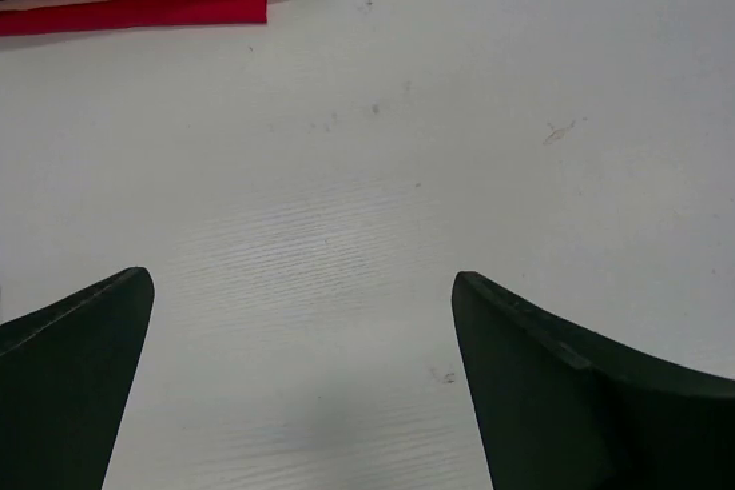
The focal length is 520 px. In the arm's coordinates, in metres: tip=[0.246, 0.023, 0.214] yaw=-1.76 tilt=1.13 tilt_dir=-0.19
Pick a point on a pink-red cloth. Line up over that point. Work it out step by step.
Pink-red cloth: at (226, 7)
Spot straight below the gripper: (311, 322)
Offset right in the picture ≈ -0.065 m
Offset up in the picture ≈ 0.222 m
Picture right, in the arm's axes = (cos(yaw), sin(yaw)) = (cos(-1.76), sin(-1.76)) = (-0.188, -0.982)
Picture up, in the arm's axes = (-sin(yaw), cos(yaw)) = (0.982, -0.188)
Move = offset right × picture right + offset up × picture up = -0.065 × (-0.188, -0.982) + 0.222 × (0.982, -0.188) = (0.230, 0.022) m
Goal = tip + move = (0.246, 0.023) + (0.230, 0.022) = (0.476, 0.045) m
Length of the move = √(0.230² + 0.022²) = 0.231 m
Lined up before moving (within 0.02 m)? 0.231 ≥ 0.02, so no
